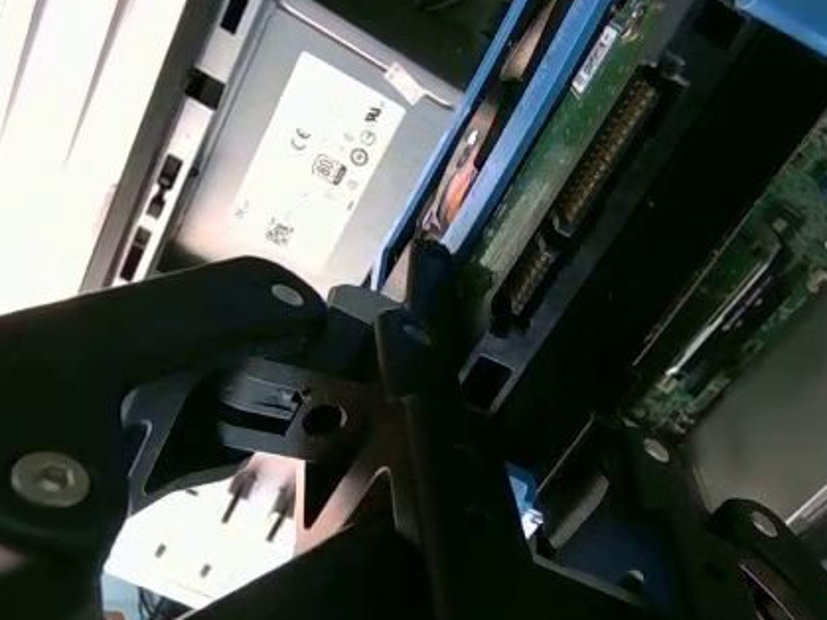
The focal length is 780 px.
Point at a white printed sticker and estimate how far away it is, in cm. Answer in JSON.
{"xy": [326, 139], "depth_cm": 29.7}
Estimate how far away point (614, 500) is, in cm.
11.5
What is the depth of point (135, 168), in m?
0.293
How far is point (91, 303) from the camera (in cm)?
9.2
